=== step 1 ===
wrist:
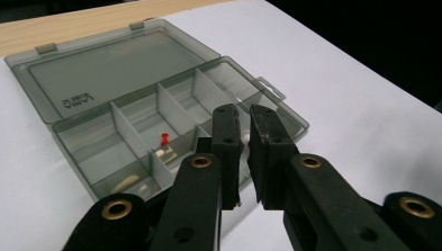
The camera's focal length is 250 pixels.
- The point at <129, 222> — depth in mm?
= 58
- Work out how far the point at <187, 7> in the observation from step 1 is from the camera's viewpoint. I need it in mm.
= 461
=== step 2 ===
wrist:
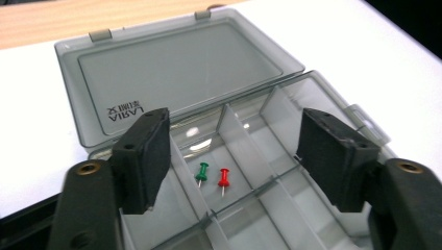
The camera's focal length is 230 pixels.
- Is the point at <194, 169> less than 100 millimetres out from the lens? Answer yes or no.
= no
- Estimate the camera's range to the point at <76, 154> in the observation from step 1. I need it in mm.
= 222
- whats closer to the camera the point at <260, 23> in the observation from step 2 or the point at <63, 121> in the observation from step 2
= point at <63, 121> in the observation from step 2
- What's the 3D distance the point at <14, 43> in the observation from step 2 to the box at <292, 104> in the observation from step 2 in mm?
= 278
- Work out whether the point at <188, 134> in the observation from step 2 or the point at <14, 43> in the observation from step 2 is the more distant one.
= point at <14, 43> in the observation from step 2
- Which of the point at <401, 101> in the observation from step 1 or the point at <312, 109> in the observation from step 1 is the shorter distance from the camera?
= point at <312, 109> in the observation from step 1
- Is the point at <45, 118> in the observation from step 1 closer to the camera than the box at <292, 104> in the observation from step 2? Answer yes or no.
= no
